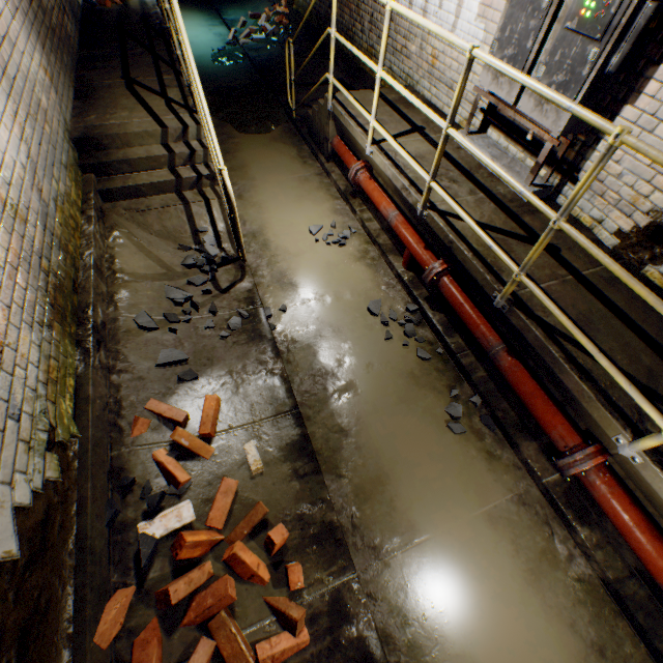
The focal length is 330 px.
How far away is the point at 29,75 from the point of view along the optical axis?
9.93ft

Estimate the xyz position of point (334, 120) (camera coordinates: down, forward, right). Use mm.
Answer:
(-3053, 4801, 38)

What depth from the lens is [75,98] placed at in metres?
4.19

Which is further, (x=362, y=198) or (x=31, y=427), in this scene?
(x=362, y=198)

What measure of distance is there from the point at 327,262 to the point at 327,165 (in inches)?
82.0

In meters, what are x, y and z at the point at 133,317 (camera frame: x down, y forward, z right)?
(-0.13, 3.01, -1.80)

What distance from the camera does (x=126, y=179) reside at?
383 cm

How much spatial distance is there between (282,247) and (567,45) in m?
3.25

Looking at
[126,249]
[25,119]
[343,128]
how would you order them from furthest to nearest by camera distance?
[343,128]
[126,249]
[25,119]

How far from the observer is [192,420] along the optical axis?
2.67m

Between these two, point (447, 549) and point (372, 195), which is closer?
point (447, 549)

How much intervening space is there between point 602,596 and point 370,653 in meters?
1.73

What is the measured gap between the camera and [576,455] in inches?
93.2

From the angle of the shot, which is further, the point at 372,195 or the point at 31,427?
the point at 372,195

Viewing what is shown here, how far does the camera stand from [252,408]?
2.87 m

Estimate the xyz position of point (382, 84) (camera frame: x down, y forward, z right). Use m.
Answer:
(-4.27, 5.72, 0.89)

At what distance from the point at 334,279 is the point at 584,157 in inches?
106

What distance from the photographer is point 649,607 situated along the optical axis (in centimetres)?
224

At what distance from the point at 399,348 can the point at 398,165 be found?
206cm

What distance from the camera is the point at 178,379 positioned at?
2.83 meters

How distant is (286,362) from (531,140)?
11.4ft

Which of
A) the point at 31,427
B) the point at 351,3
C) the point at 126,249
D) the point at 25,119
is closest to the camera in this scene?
the point at 31,427

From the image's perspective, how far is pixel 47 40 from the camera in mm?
3785
